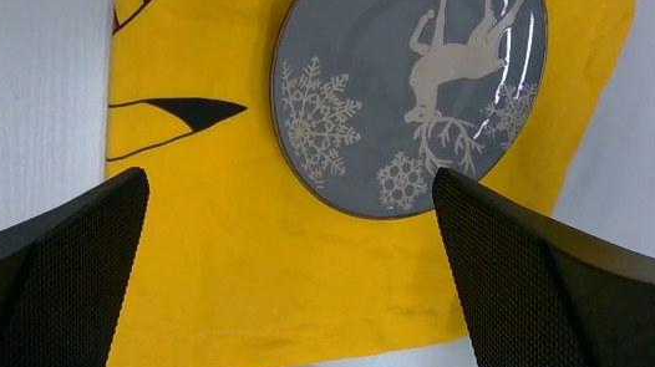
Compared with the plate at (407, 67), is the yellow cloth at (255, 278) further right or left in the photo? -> Left.
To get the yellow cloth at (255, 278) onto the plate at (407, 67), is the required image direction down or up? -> Up.
